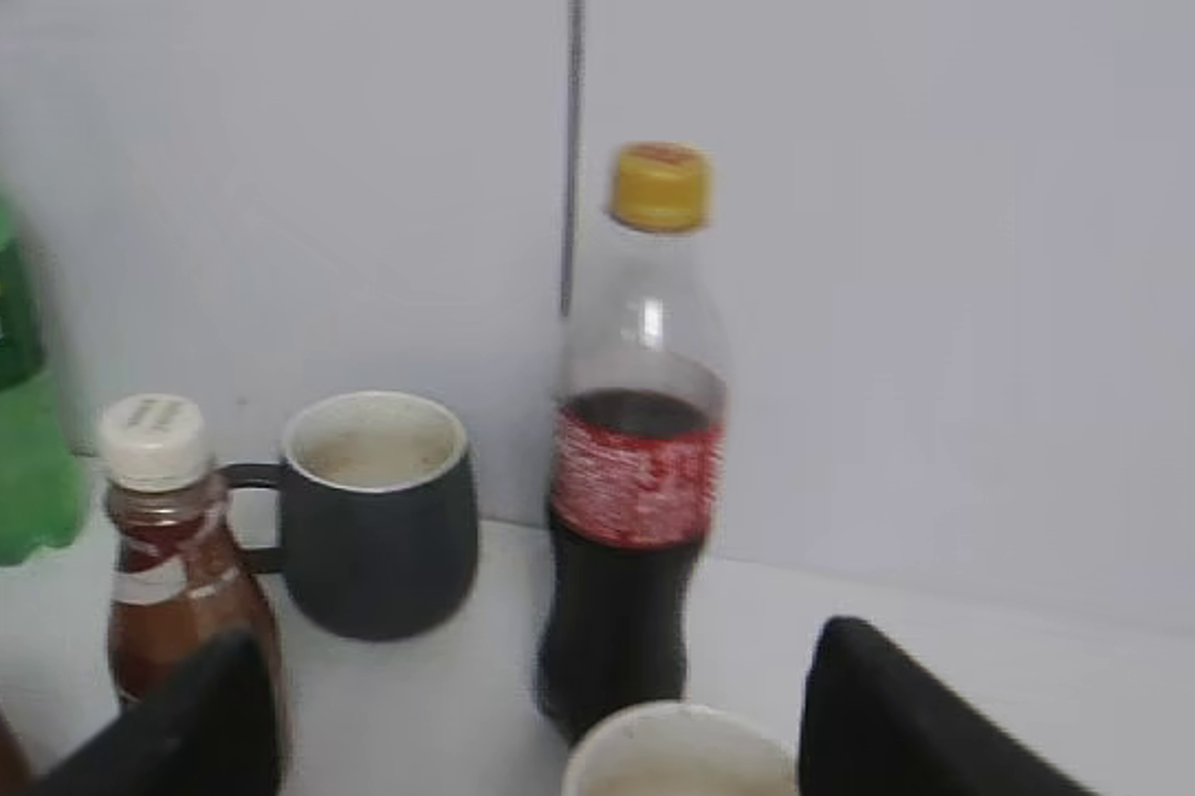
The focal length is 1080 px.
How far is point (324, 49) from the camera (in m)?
0.437
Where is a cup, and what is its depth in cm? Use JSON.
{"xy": [377, 548], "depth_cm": 43.0}
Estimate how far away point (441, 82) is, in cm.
43.2
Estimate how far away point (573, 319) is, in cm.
48.1
